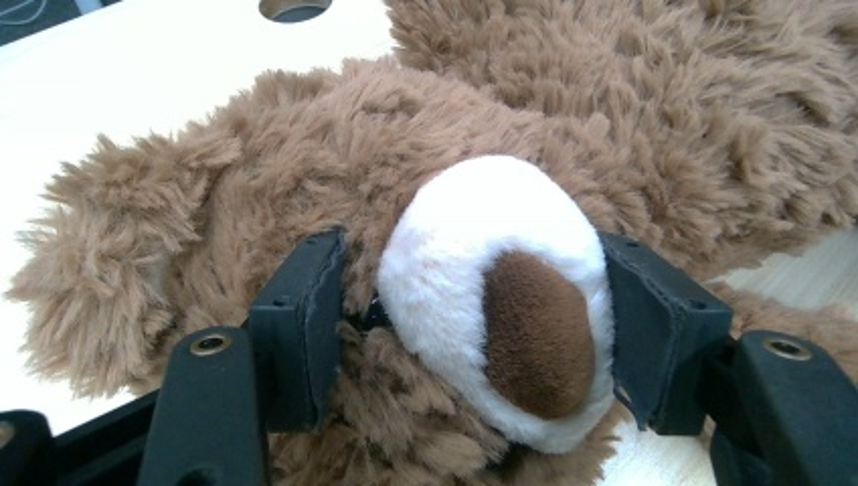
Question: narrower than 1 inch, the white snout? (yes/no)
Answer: No

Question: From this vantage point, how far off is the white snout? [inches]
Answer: 2.7

